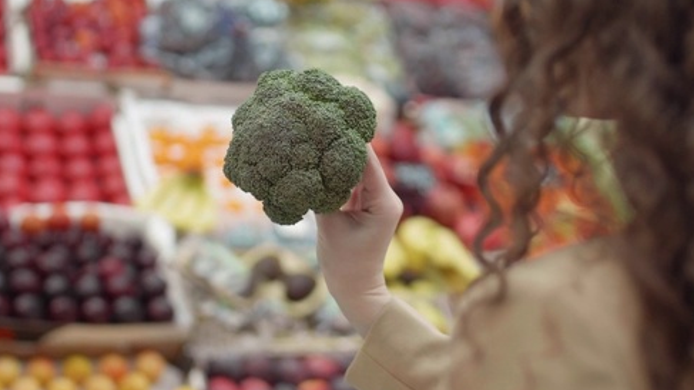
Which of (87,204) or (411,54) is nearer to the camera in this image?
(87,204)

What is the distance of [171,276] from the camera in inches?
136

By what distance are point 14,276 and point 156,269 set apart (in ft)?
1.24

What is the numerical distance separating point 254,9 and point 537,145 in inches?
149

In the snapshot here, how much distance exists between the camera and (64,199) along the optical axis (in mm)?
3920

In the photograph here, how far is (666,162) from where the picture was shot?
3.15ft

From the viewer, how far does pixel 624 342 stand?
973mm

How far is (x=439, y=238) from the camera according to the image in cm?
400

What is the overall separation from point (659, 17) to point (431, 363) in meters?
0.59

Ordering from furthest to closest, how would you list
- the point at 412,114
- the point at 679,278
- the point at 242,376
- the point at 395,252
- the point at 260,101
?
the point at 412,114 → the point at 395,252 → the point at 242,376 → the point at 260,101 → the point at 679,278

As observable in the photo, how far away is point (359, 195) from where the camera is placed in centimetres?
149

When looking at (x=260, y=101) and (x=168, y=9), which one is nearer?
(x=260, y=101)

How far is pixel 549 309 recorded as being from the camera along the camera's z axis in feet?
3.22

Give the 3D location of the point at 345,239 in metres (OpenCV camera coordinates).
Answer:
(0.00, 0.05, 1.50)

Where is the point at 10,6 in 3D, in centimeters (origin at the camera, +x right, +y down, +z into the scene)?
(-114, -64, 454)

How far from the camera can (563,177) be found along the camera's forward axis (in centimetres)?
136

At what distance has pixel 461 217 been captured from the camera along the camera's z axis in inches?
165

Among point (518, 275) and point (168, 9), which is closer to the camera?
point (518, 275)

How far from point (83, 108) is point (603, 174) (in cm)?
313

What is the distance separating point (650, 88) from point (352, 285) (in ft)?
2.02

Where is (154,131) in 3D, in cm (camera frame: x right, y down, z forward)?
(-61, -20, 425)

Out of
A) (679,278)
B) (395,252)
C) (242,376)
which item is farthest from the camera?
(395,252)

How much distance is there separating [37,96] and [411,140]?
1.20 meters
